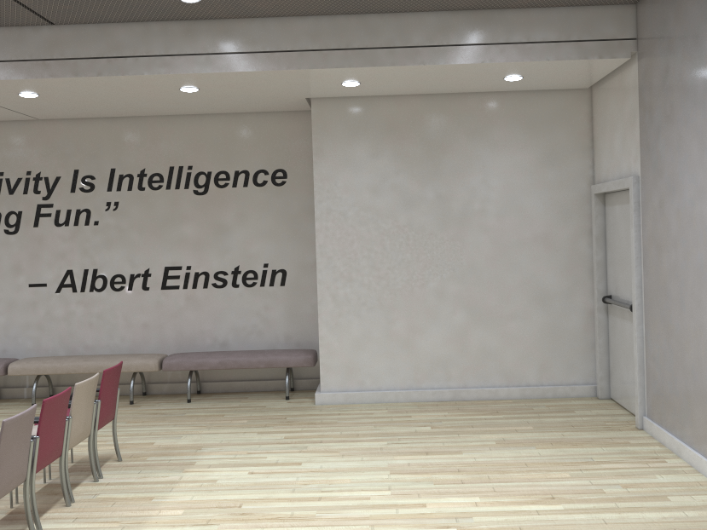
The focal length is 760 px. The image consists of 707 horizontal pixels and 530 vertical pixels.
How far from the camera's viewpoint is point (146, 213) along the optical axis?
9582 millimetres

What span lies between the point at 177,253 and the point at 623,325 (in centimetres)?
538

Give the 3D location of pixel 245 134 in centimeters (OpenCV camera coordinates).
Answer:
(-136, -165, 950)

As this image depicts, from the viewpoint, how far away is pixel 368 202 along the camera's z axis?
862 centimetres

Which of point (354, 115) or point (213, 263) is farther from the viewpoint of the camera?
point (213, 263)

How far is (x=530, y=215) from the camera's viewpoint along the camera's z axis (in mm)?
8568

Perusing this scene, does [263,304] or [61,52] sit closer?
[61,52]

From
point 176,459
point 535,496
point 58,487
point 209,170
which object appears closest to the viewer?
point 535,496

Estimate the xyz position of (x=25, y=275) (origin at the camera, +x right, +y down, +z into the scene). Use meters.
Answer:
(-4.15, 0.13, 9.68)

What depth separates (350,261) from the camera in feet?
28.4

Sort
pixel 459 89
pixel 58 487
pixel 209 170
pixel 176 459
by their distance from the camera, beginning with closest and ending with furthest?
pixel 58 487, pixel 176 459, pixel 459 89, pixel 209 170

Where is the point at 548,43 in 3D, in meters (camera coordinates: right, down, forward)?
(1.83, -2.07, 6.97)

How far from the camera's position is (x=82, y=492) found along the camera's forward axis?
19.6 ft

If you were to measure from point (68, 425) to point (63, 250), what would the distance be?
14.6ft

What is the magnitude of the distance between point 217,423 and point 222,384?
1616mm

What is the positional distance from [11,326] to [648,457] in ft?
25.1

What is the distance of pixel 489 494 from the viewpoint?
5.57m

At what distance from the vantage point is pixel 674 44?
608 centimetres

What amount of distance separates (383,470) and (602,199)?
4084 millimetres

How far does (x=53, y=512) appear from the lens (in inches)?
219

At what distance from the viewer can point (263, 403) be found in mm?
8873

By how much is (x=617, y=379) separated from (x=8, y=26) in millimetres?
7099

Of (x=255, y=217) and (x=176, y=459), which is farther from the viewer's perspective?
(x=255, y=217)
